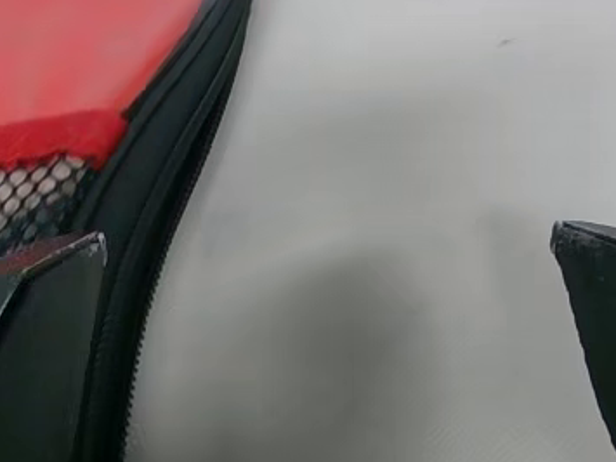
Distance from the surface at <351, 412> to the surface at <285, 454>?
Answer:
1.4 centimetres.
Any idea how far the surface at <216, 101> is from the surface at <132, 47>?
Answer:
2.2 centimetres.
which is deeper the surface at <132, 47> or the surface at <245, 2>
Answer:
The surface at <245, 2>.
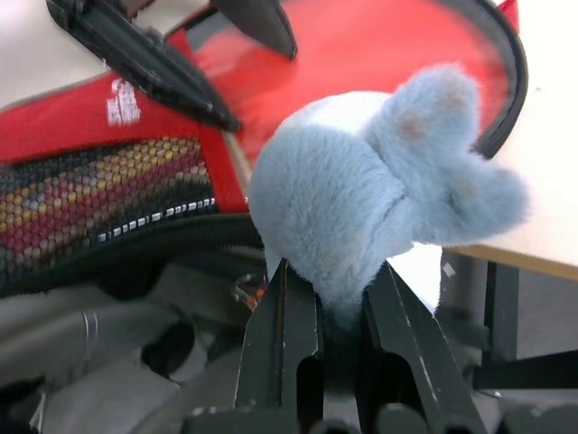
Distance from the surface at <467, 201> to the fluffy blue toy located at <380, 190>?
Answer:
1.6 centimetres.
Any idea how far the surface at <441, 157> is from the surface at <459, 174>?
Answer:
0.4 centimetres.
which is deeper the fluffy blue toy located at <380, 190> or the surface at <239, 78>
Answer:
The surface at <239, 78>.
